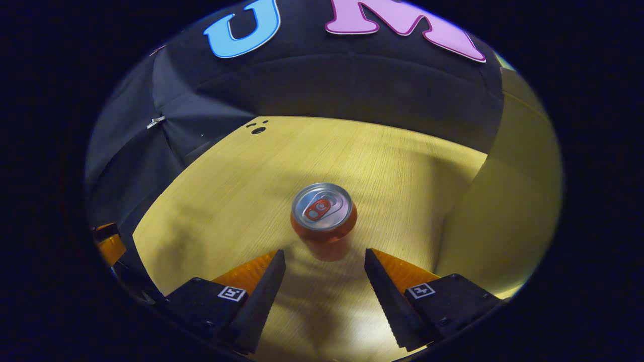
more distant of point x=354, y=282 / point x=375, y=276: point x=354, y=282
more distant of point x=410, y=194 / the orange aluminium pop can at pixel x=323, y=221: point x=410, y=194
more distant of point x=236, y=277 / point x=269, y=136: point x=269, y=136
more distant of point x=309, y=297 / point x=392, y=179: point x=392, y=179
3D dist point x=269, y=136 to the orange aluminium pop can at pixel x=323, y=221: 44.0 cm
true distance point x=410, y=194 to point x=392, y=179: 5.1 cm
